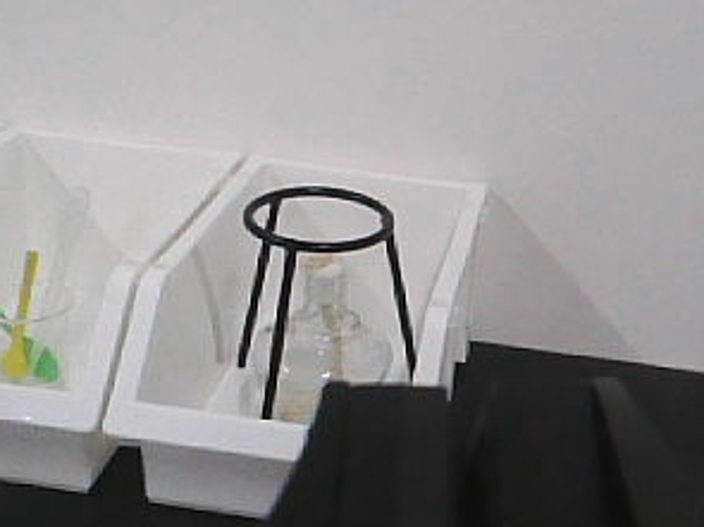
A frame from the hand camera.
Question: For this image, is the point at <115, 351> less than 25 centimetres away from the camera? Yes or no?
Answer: no

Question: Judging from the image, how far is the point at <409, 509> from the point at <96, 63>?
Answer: 71.4 centimetres

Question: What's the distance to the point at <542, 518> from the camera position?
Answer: 9.5 centimetres

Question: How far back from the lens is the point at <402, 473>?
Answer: 9.6 centimetres

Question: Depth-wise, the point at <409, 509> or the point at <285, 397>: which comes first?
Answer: the point at <409, 509>

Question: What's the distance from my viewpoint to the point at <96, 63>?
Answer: 76.9 centimetres

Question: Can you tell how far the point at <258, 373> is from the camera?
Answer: 66.3 centimetres

